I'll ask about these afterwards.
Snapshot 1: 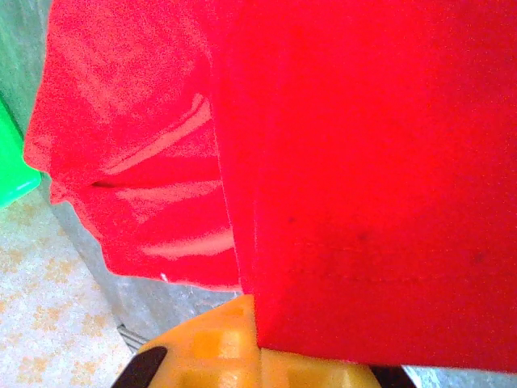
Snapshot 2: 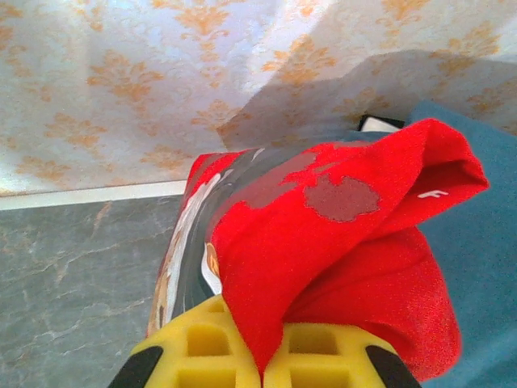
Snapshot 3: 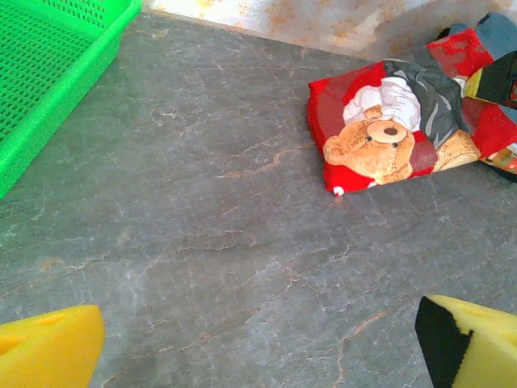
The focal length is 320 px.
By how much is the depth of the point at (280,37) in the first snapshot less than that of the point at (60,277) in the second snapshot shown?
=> 9.0 in
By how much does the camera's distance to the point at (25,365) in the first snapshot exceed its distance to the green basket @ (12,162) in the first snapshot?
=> 5.6 in
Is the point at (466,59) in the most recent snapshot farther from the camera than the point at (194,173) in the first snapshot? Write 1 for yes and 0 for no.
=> 1
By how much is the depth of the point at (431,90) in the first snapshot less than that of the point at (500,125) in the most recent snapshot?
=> 12.1 in
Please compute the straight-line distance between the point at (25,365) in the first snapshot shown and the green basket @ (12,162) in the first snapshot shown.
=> 16.3 in
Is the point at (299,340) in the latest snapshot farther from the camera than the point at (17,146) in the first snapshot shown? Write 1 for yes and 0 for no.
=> 0
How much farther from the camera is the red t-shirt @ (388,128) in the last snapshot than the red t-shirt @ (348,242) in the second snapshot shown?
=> 15.4 in
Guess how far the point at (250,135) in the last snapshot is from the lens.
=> 19.2 in
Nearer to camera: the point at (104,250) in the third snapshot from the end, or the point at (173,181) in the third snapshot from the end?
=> the point at (173,181) in the third snapshot from the end
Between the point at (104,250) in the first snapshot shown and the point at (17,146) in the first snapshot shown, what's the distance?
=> 9.0 in
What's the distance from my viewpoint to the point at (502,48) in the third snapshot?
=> 22.0 in
